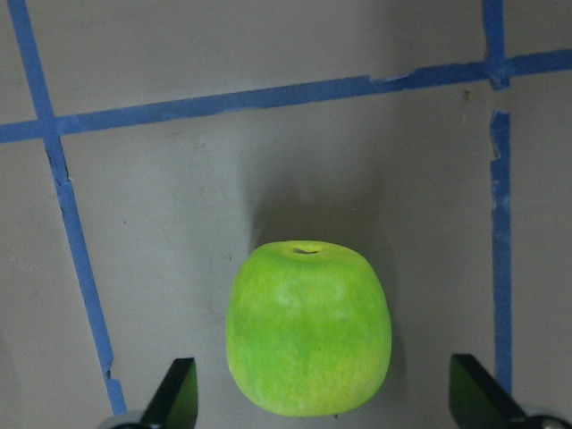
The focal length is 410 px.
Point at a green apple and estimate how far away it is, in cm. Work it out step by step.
Location: (308, 325)
Edge pixels: (226, 328), (390, 328)
Size in pixels = 390 - 226 = 164 px
True size ≈ 7.5 cm
Depth = focal length × true size / size in pixels = 410 × 7.5 / 164 = 18.8 cm
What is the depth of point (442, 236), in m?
0.228
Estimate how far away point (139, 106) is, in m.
0.221
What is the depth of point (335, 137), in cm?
21.8
